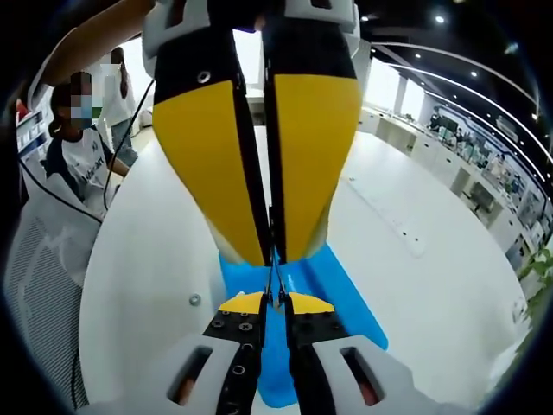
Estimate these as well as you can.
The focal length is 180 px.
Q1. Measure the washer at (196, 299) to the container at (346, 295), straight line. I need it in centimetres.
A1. 17.2

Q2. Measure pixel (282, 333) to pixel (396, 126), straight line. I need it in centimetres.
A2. 326.0

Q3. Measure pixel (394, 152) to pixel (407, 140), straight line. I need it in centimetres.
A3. 239.8

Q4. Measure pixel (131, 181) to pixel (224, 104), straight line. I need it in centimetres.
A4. 50.1

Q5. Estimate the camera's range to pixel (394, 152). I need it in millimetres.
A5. 754

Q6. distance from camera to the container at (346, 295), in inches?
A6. 6.8

